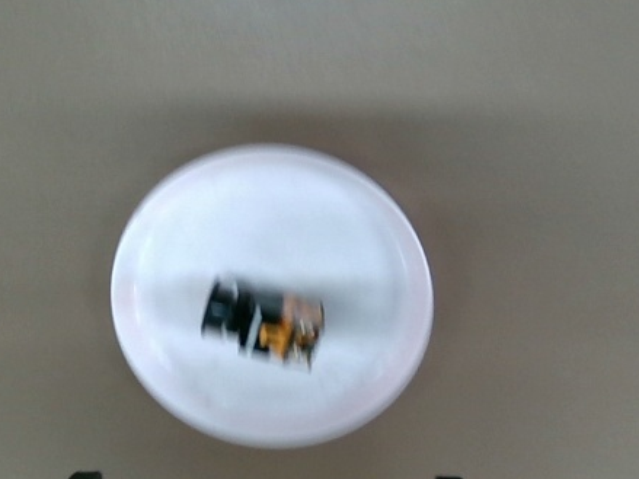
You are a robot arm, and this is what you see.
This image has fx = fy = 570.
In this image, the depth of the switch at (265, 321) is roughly 31.0 cm.
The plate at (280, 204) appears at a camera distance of 32.3 cm.
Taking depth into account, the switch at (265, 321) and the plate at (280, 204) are 6.6 cm apart.
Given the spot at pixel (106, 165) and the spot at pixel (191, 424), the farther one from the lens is the spot at pixel (191, 424).
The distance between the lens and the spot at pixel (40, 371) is 35.4 cm.
